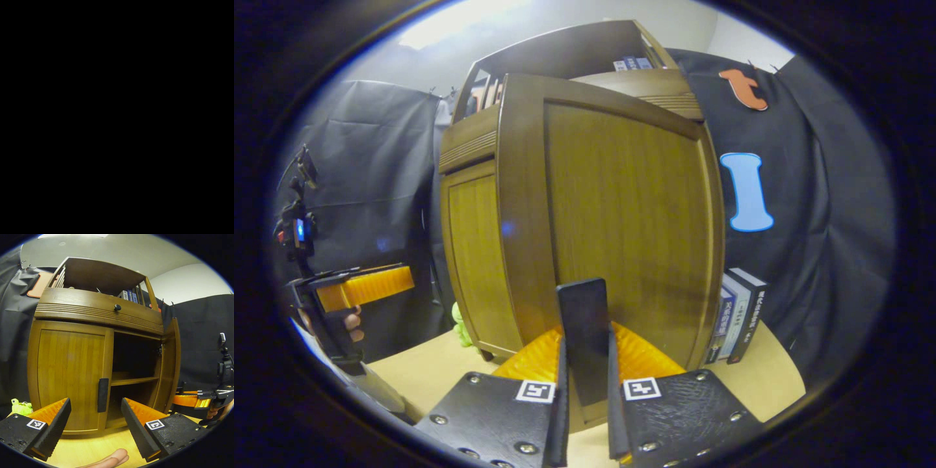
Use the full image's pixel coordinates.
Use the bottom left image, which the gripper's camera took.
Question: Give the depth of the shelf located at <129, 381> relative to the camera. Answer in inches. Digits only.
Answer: 15.3

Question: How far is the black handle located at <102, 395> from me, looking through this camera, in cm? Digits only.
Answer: 28.3

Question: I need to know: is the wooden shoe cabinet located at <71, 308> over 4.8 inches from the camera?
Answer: Yes.

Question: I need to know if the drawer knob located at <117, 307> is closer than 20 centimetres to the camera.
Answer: No.

